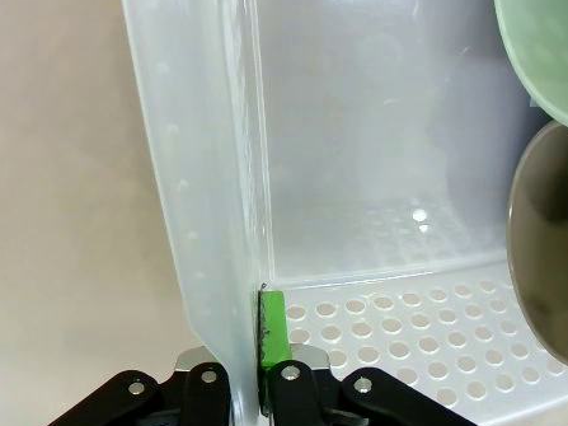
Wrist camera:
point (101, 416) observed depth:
8.3 cm
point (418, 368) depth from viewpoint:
17.2 cm
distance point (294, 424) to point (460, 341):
11.9 cm
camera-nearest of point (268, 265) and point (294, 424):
point (294, 424)
